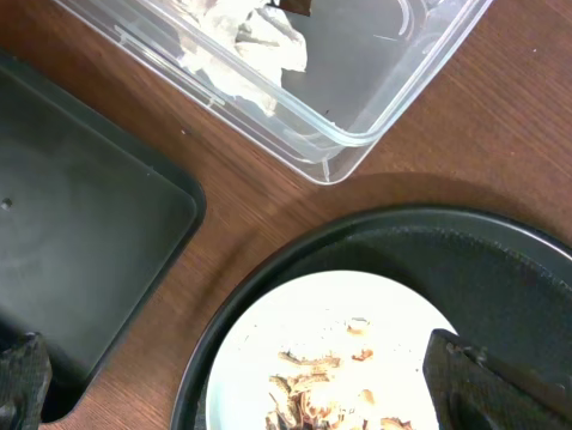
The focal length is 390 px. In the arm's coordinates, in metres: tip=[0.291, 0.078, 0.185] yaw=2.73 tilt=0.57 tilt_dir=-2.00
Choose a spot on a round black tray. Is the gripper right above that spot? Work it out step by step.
Round black tray: at (528, 300)
Where the gripper would land: (236, 292)
Offset right in the picture ≈ 0.219 m
Offset up in the picture ≈ -0.006 m
Picture right, in the arm's axes = (cos(yaw), sin(yaw)) = (cos(2.73), sin(2.73)) = (-0.916, 0.400)
Picture up, in the arm's axes = (-sin(yaw), cos(yaw)) = (-0.400, -0.916)
Move = offset right × picture right + offset up × picture up = 0.219 × (-0.916, 0.400) + (-0.006) × (-0.400, -0.916) = (-0.198, 0.093) m
Goal = tip + move = (0.291, 0.078) + (-0.198, 0.093) = (0.093, 0.171) m
Distance to move = √((-0.198)² + 0.093²) = 0.219 m
Lined up (within 0.02 m)? 0.219 ≥ 0.02, so no
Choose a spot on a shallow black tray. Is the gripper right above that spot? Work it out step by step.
Shallow black tray: at (30, 216)
Where the gripper would land: (236, 292)
Offset right in the picture ≈ -0.154 m
Offset up in the picture ≈ 0.054 m
Picture right, in the arm's axes = (cos(yaw), sin(yaw)) = (cos(2.73), sin(2.73)) = (-0.916, 0.400)
Picture up, in the arm's axes = (-sin(yaw), cos(yaw)) = (-0.400, -0.916)
Move = offset right × picture right + offset up × picture up = -0.154 × (-0.916, 0.400) + 0.054 × (-0.400, -0.916) = (0.119, -0.111) m
Goal = tip + move = (0.291, 0.078) + (0.119, -0.111) = (0.410, -0.033) m
Distance to move = √(0.119² + (-0.111)²) = 0.163 m
Lined up (within 0.02 m)? 0.163 ≥ 0.02, so no
